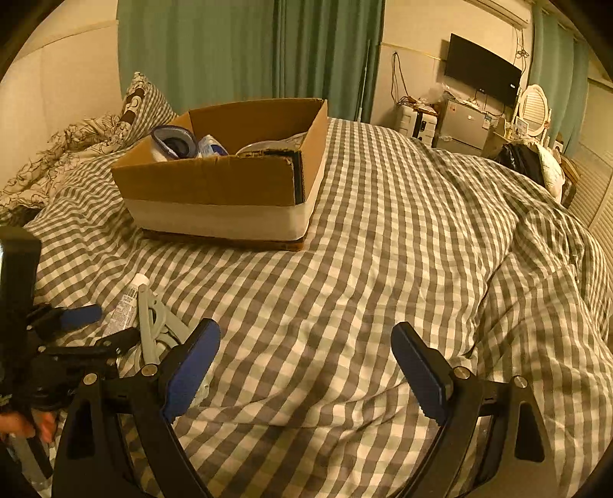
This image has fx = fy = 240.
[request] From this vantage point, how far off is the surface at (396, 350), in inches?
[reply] 4.0 in.
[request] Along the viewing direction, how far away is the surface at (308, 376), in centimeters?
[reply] The camera is 13.9 cm from the surface at (308, 376).
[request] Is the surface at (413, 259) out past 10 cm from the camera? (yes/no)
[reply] Yes.
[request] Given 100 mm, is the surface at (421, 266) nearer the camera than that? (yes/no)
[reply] No.
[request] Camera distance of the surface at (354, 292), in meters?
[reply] About 0.202 m.
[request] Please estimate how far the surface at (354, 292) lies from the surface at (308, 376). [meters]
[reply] Best guess: 0.088 m.
